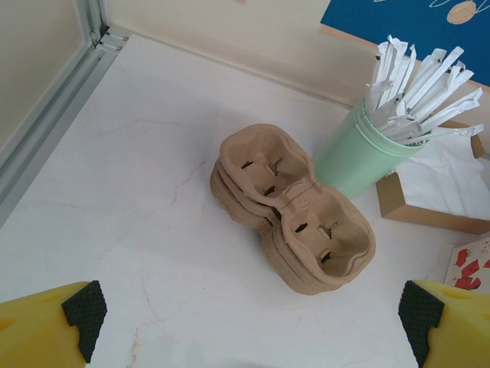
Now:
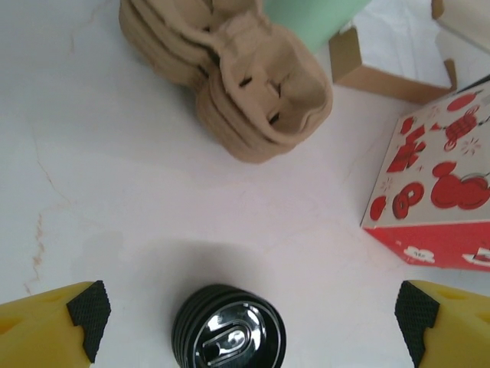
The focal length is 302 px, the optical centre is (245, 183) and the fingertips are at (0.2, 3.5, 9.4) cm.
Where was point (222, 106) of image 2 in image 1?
[282, 250]
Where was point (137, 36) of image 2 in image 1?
[221, 195]
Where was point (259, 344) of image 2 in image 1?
out of view
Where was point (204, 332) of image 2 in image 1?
out of view
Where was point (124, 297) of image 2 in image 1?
out of view
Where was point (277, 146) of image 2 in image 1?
[326, 285]
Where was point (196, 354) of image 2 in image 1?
out of view
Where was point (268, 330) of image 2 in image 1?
out of view
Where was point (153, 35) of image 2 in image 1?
[233, 197]
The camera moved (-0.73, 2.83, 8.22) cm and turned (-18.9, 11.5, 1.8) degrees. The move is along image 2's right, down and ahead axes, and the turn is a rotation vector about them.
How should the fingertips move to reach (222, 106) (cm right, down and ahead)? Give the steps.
Same point in image 1: (282, 250)
Lens distortion: small
Without the rotation = (282, 250) rotated by (18.9, -11.5, -1.8) degrees = (221, 149)
Parallax in y = 149 − 106 = 43 px
Pixels from centre = 149 − 183 = -34 px
Depth = (focal length × move down − pixels from centre × move ahead) / parallax = (302 × 2.83 − (-34) × 8.22) / 43 = (854.66 − (-279.48)) / 43 = 1134.14 / 43 = 26.4 cm
Right of the camera = (x − centre x) × depth / focal length = (222 − 245) × 26.4 / 302 = -2.0 cm
Down from the camera = (y − centre y) × depth / focal length = (106 − 183) × 26.4 / 302 = -6.7 cm
From the fingertips = (right, down, depth) − fingertips = (-2.0, -6.7, 26.4) − (0.2, 3.5, 9.4) = (-2.2, -10.2, 17.0) cm
Would closing now pinch that exact spot? no
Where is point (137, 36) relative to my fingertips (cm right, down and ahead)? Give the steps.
Same point in image 1: (221, 195)
Lens distortion: small
Without the rotation = (221, 195) rotated by (18.9, -11.5, -1.8) degrees = (154, 93)
Parallax in y = 93 − 36 = 57 px
Pixels from centre = 93 − 183 = -90 px
Depth = (focal length × move down − pixels from centre × move ahead) / parallax = (302 × 2.83 − (-90) × 8.22) / 57 = (854.66 − (-739.8)) / 57 = 1594.46 / 57 = 28.0 cm
Right of the camera ≈ -10.2 cm
Down from the camera ≈ -13.8 cm
From the fingertips = (right, down, depth) − fingertips = (-10.2, -13.8, 28.0) − (0.2, 3.5, 9.4) = (-10.4, -17.3, 18.6) cm
Would closing now pinch that exact spot? no
